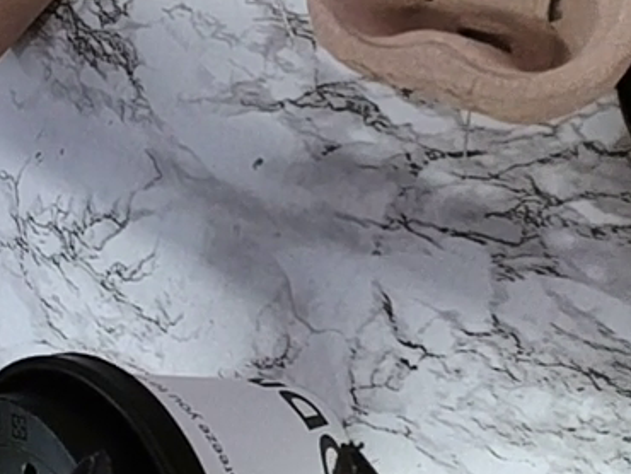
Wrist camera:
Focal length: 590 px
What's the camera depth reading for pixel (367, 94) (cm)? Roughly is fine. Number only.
22

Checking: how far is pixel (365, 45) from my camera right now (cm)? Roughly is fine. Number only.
16

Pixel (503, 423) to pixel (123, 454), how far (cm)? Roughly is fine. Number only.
13

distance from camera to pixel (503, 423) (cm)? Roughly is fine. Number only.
18

